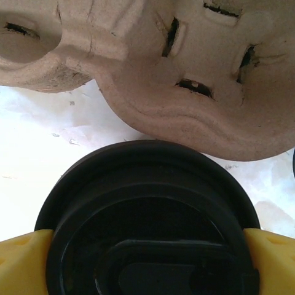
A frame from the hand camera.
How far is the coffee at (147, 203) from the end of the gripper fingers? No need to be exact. 22 mm
